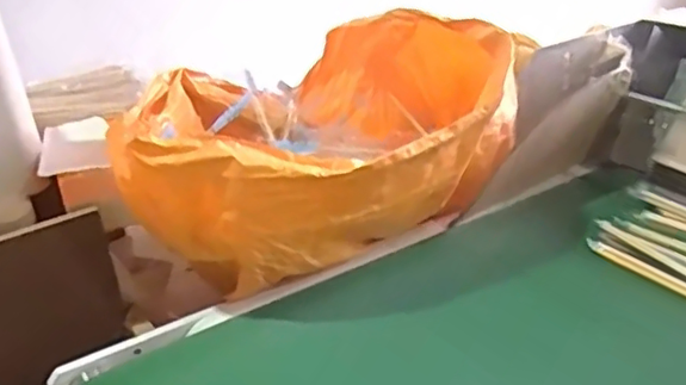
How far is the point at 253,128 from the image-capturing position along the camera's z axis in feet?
2.88

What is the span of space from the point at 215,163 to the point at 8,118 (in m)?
0.27

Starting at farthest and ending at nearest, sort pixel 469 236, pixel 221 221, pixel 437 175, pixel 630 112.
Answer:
pixel 630 112 → pixel 469 236 → pixel 437 175 → pixel 221 221

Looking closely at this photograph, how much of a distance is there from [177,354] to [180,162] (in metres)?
0.18

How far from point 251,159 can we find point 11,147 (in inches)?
11.65

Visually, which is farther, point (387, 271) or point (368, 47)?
point (368, 47)

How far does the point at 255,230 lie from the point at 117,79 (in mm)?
368

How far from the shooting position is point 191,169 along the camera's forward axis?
58.0 cm

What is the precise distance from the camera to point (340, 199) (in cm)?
61.5

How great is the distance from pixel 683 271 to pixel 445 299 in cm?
22.1

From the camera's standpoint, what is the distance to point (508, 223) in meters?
0.77

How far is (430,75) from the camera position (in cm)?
91.9

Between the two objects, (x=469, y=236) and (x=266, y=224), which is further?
(x=469, y=236)

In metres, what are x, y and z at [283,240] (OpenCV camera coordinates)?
(-0.054, 0.044, 0.637)

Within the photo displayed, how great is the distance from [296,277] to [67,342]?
261mm

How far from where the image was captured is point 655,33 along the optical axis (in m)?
0.86

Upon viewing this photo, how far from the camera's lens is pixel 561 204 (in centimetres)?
81.5

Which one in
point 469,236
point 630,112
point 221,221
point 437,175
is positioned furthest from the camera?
point 630,112

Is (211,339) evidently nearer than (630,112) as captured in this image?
Yes

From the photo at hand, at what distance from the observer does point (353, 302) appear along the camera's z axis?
670mm

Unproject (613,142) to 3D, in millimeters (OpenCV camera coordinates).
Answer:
(347, -64, 902)

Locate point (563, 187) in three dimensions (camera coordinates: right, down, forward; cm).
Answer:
(26.9, -0.6, 85.7)

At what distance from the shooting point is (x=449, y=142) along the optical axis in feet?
2.08
